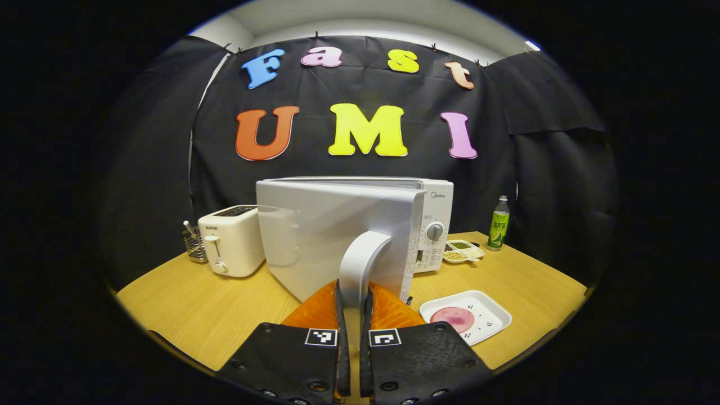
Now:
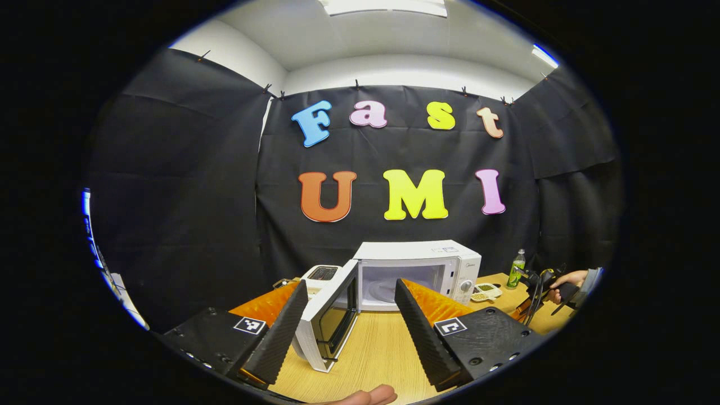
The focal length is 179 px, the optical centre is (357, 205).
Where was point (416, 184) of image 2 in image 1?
[369, 118]
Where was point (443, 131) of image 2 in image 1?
[404, 74]
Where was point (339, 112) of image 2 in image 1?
[291, 57]
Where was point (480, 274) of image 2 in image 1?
[452, 227]
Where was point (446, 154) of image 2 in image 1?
[407, 94]
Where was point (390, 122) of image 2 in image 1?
[344, 62]
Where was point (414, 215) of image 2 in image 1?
[365, 150]
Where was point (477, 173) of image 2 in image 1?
[442, 114]
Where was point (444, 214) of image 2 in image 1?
[403, 151]
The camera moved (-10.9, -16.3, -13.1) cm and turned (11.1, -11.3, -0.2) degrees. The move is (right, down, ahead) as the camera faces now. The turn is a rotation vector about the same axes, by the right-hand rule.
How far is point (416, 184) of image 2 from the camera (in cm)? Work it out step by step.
Same point in image 1: (369, 118)
Lens distortion: too large to triangulate
Depth ≈ 89.1 cm
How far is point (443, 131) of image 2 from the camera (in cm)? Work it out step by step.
Same point in image 1: (404, 74)
Lens distortion: too large to triangulate
Depth ≈ 89.0 cm
